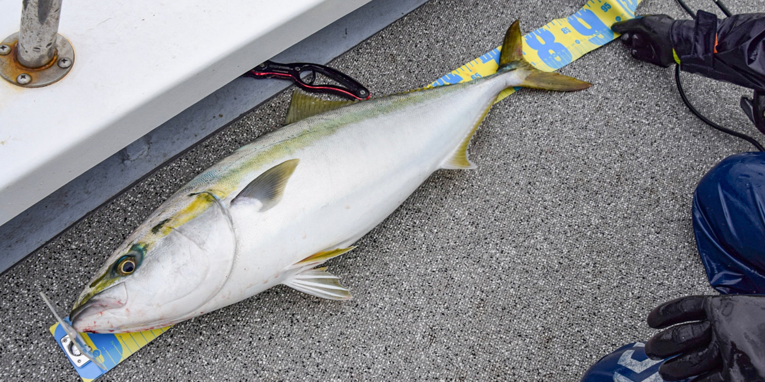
Tell me: the yellowtail fish seen at (295, 201) or the black and red fishing pliers seen at (310, 78), which is nearer the camera?
=> The yellowtail fish
How far does the yellowtail fish seen at (295, 201) sit from the black and red fishing pliers seen at (310, 78)? A rough figure will do.
=> 29 centimeters
Check the length of the black and red fishing pliers seen at (310, 78). A rough figure will do.
=> 20 centimeters
Let's figure out how wide the black and red fishing pliers seen at (310, 78) is. A rough figure will do.
=> 4 centimeters
Judging by the image, how wide do you think the black rubber glove seen at (648, 38) is? A rough figure will do.
=> 12 centimeters
Please estimate the real-world length of the yellowtail fish seen at (295, 201), taking its longest visible dimension. A rough figure will do.
=> 76 centimeters
what depth is the black rubber glove seen at (648, 38) at
A rough figure will do.
=> 107 centimeters
